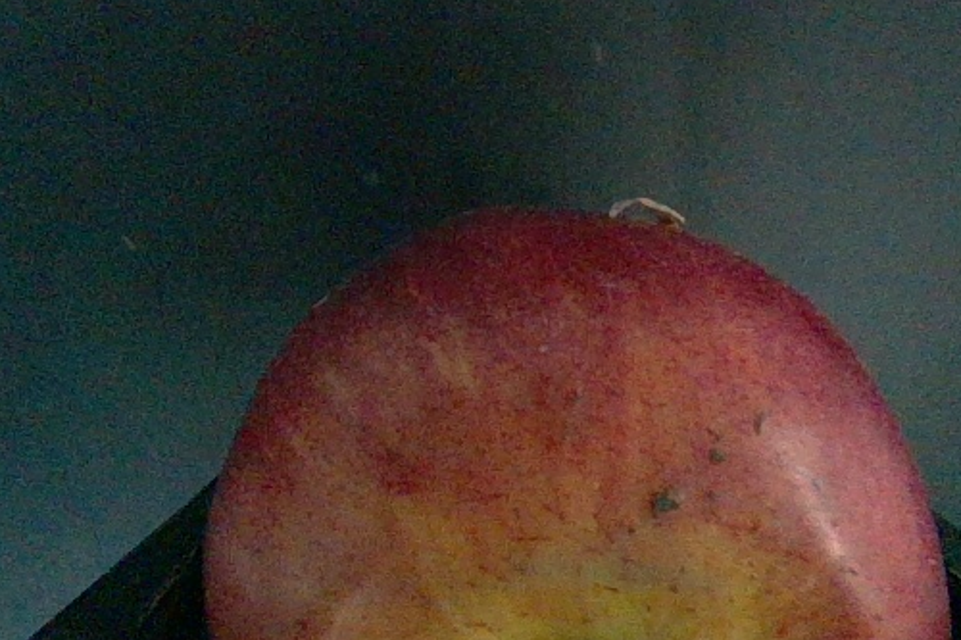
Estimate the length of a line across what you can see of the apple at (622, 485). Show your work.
Actual span ≈ 6.6 cm
Endpoints: (218, 485), (923, 485)
Apparent span = 923 - 218 = 705 px
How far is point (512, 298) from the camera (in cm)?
6.3
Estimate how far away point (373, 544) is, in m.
0.060
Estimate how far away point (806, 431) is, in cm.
6.2
